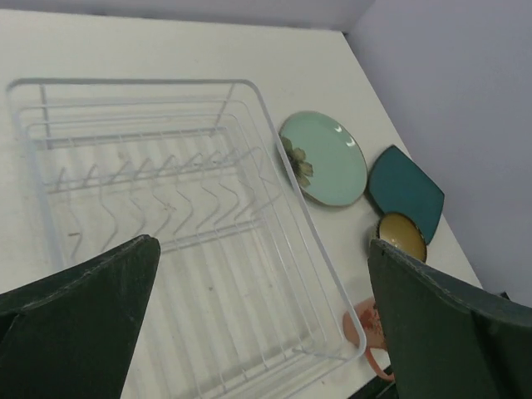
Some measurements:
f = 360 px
1. What's the horizontal offset of the dish rack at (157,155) from the tool tip in this view?
Left by 17.0 cm.
2. How far away from the viewer does the dish rack sit?
52.8 cm.
